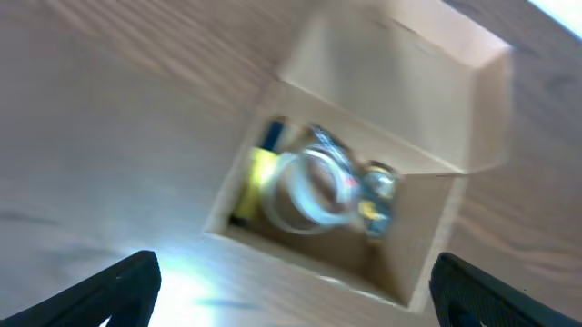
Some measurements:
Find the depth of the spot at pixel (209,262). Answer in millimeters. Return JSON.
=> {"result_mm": 315}
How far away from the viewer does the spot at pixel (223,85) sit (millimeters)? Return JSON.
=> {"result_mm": 326}
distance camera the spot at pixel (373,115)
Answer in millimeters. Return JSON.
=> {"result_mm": 259}
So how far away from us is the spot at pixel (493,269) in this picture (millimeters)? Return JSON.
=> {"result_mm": 390}
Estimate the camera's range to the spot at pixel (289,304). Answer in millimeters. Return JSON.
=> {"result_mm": 331}
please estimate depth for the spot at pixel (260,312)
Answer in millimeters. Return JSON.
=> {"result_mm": 324}
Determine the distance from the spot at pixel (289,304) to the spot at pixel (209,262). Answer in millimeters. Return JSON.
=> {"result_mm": 102}
